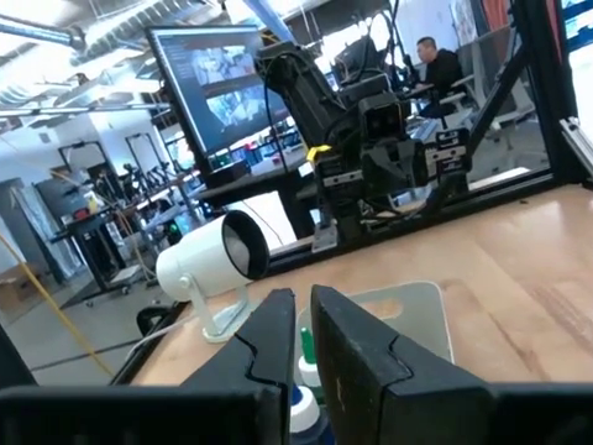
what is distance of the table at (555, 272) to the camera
48.2 centimeters.

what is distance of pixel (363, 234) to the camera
77.1 centimeters.

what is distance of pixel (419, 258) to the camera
63.7 centimeters.

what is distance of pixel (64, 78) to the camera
430.0 centimeters.

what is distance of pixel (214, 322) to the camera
63.0 centimeters.

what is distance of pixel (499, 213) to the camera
69.3 centimeters.

